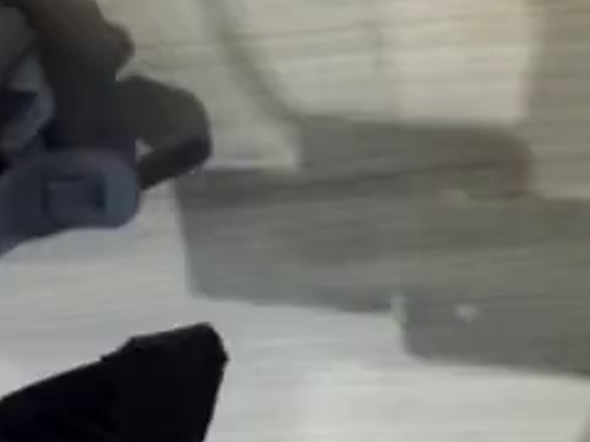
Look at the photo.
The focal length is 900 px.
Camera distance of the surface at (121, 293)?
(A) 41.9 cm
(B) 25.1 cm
(B)
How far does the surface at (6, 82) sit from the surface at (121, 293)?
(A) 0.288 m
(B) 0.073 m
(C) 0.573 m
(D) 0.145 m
(B)
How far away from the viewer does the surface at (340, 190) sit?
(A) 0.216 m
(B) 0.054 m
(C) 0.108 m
(A)
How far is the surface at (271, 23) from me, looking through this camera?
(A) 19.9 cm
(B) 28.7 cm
(A)
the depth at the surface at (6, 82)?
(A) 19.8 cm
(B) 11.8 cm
(A)
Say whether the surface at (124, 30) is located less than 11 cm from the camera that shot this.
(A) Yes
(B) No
(B)
